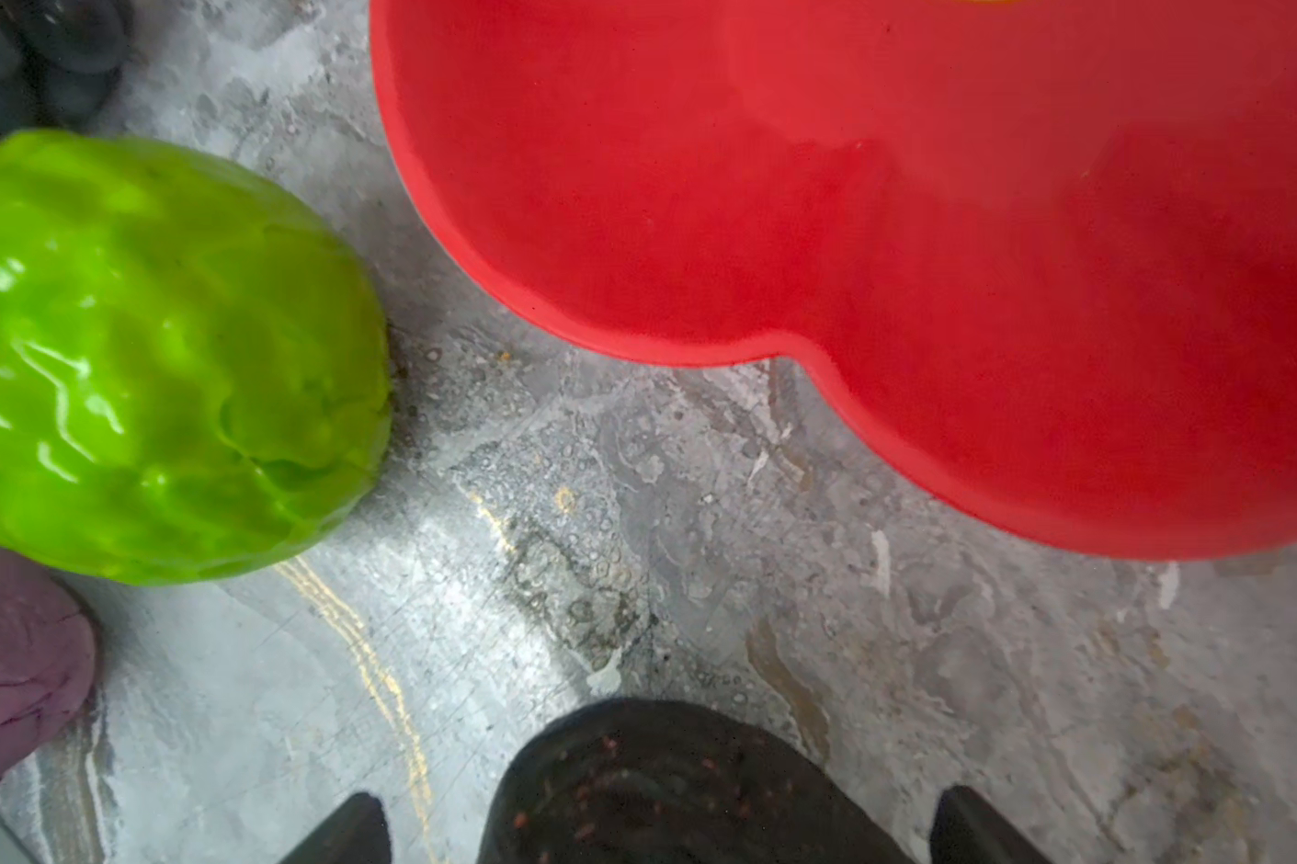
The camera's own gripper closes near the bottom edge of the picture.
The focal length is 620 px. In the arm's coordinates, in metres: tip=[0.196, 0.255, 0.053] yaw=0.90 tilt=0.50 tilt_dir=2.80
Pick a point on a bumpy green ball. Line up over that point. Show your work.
Bumpy green ball: at (112, 343)
Spot straight below the gripper: (684, 715)
Gap right in the image ≈ -0.072 m
Gap up in the image ≈ 0.067 m
Image right, in the arm's axes = (cos(yaw), sin(yaw)) = (cos(0.90), sin(0.90)) = (0.622, 0.783)
Image up, in the arm's axes = (-sin(yaw), cos(yaw)) = (-0.783, 0.622)
Move = gap right × image right + gap up × image up = -0.072 × (0.622, 0.783) + 0.067 × (-0.783, 0.622) = (-0.097, -0.015) m
Goal = tip + move = (0.196, 0.255) + (-0.097, -0.015) = (0.099, 0.240) m
Length of the move = √((-0.097)² + (-0.015)²) = 0.098 m
Lined up before moving (within 0.02 m)? 0.098 ≥ 0.02, so no
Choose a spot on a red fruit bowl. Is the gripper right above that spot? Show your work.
Red fruit bowl: at (1135, 205)
Spot straight below the gripper: (684, 715)
Gap right in the image ≈ 0.086 m
Gap up in the image ≈ 0.096 m
Image right, in the arm's axes = (cos(yaw), sin(yaw)) = (cos(0.90), sin(0.90)) = (0.622, 0.783)
Image up, in the arm's axes = (-sin(yaw), cos(yaw)) = (-0.783, 0.622)
Move = gap right × image right + gap up × image up = 0.086 × (0.622, 0.783) + 0.096 × (-0.783, 0.622) = (-0.022, 0.127) m
Goal = tip + move = (0.196, 0.255) + (-0.022, 0.127) = (0.174, 0.382) m
Length of the move = √((-0.022)² + 0.127²) = 0.129 m
Lined up (within 0.02 m)? 0.129 ≥ 0.02, so no
